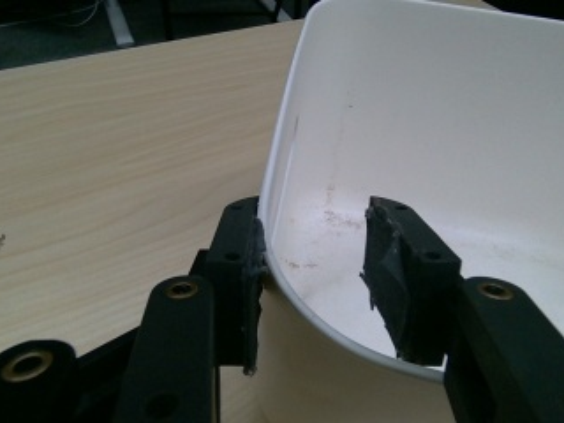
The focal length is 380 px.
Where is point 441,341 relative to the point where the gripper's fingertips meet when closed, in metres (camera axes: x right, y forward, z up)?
(0.024, -0.033, -0.020)

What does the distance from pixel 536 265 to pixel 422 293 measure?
0.751ft

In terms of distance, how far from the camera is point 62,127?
0.33 metres

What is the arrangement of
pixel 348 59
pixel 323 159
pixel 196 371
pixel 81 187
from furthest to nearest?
pixel 81 187 → pixel 323 159 → pixel 348 59 → pixel 196 371

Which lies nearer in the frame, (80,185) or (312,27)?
(312,27)

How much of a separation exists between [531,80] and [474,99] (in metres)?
0.03

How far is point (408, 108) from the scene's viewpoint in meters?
0.24

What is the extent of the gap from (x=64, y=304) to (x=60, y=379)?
198mm

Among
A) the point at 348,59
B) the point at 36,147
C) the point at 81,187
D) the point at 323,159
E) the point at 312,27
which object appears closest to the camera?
the point at 312,27

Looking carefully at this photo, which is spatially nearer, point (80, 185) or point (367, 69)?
point (367, 69)

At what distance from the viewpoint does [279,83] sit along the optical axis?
1.316 ft

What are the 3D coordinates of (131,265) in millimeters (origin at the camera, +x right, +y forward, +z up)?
(-97, 246, -35)

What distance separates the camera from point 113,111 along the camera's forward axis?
34.5 centimetres

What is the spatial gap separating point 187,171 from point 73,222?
8.9 cm

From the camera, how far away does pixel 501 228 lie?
0.879 feet

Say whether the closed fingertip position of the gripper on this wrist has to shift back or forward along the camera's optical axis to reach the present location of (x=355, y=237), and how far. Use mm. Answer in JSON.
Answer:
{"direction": "forward", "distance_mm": 142}

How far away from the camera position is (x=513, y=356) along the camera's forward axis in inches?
2.17

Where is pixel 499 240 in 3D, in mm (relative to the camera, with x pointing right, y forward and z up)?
(153, 266, -20)

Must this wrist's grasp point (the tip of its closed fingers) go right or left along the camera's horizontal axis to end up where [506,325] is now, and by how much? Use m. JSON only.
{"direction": "right", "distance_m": 0.027}

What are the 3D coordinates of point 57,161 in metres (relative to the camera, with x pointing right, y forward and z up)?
(-0.176, 0.299, 0.039)

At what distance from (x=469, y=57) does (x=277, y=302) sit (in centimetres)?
20.4

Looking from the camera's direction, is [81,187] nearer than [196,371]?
No

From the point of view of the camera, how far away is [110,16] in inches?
68.90

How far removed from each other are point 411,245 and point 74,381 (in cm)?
6.6

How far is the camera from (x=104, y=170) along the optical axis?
0.30 m

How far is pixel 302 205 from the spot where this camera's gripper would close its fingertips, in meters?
0.15

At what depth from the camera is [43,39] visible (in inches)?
64.06
